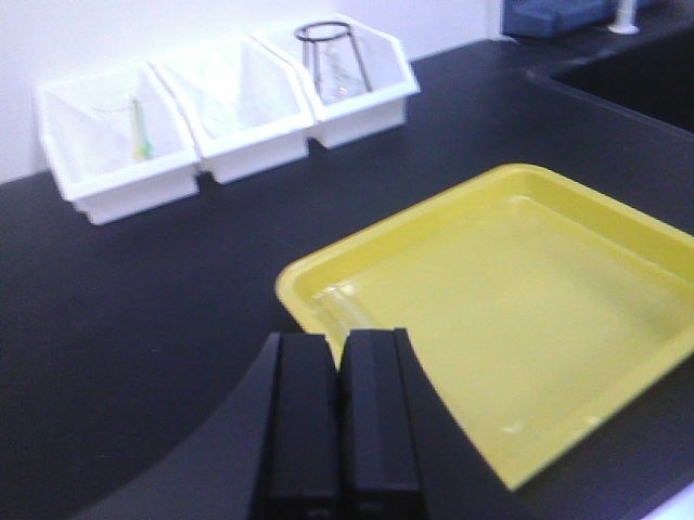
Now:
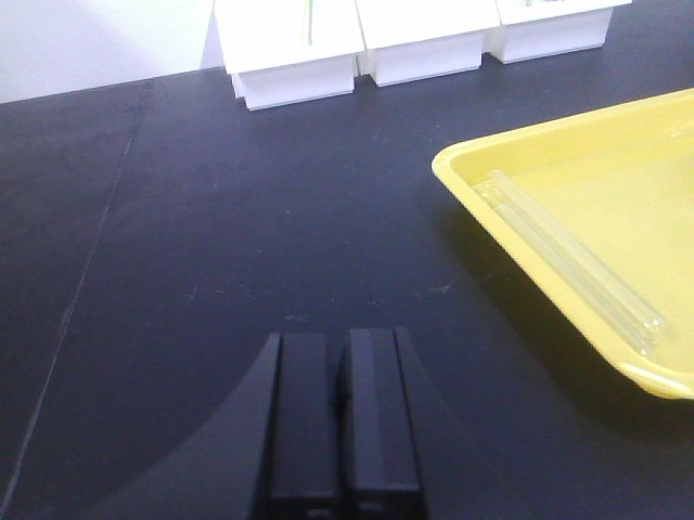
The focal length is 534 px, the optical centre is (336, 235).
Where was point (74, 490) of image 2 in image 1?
out of view
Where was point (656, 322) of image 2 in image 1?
hidden
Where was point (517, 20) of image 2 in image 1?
[331, 117]
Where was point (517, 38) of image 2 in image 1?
[334, 129]
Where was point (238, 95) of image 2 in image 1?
[79, 210]
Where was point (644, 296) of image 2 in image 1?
[447, 387]
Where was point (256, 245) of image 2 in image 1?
[129, 394]
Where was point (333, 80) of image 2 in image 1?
[176, 186]
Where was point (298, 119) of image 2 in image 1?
[148, 232]
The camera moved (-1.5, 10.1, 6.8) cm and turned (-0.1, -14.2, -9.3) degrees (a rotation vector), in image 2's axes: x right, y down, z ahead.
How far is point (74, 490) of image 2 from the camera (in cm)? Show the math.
Match in image 1: out of view, so can't triangulate
Estimated depth ≈ 25.1 cm
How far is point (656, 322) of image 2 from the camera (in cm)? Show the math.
Match in image 1: hidden, so can't triangulate
Estimated depth ≈ 29.1 cm
